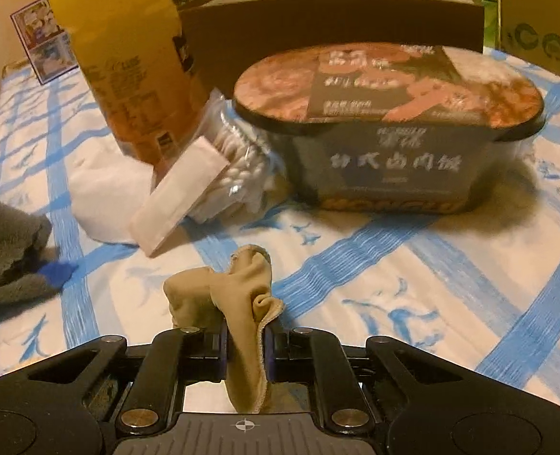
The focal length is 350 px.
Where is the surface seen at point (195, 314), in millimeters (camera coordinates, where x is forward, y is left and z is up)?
(129, 31, -33)

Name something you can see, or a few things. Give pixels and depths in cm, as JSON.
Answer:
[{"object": "instant meal tub", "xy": [384, 126], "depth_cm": 17.5}, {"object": "dark box", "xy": [341, 11], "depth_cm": 27.6}, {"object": "thin beige sock", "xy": [240, 299], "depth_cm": 11.7}]

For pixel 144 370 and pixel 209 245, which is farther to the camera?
pixel 209 245

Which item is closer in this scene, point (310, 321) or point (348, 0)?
point (310, 321)

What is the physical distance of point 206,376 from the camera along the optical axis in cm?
8.8

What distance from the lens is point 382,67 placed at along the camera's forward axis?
0.707 ft

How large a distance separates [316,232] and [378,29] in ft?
0.64

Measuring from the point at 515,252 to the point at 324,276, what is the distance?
13.0 cm

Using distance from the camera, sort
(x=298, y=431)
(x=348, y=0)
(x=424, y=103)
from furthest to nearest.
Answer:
(x=348, y=0)
(x=424, y=103)
(x=298, y=431)

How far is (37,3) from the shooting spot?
0.60 metres

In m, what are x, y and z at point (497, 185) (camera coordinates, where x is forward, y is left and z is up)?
(0.240, -0.169, 0.032)

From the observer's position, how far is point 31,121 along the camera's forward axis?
526 mm

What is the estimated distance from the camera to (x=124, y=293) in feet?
0.74

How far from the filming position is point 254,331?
0.364ft

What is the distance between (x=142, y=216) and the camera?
9.56 inches

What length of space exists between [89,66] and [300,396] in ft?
0.81

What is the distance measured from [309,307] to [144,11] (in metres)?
0.22

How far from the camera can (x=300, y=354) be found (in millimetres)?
89
